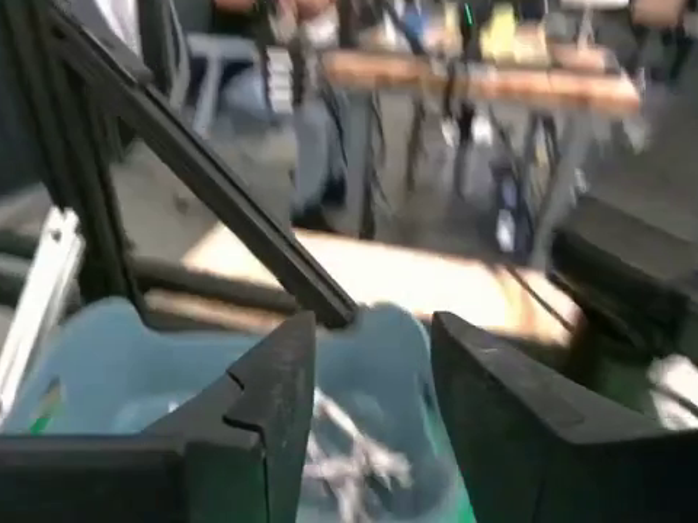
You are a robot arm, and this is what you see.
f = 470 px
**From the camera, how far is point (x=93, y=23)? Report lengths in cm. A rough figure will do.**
24 cm

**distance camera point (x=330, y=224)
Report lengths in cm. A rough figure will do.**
170 cm

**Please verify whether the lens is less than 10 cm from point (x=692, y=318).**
no

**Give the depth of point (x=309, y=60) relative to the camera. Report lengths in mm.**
1455 mm

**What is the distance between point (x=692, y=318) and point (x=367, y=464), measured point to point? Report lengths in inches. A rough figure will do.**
7 in

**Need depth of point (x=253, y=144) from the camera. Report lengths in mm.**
1709 mm

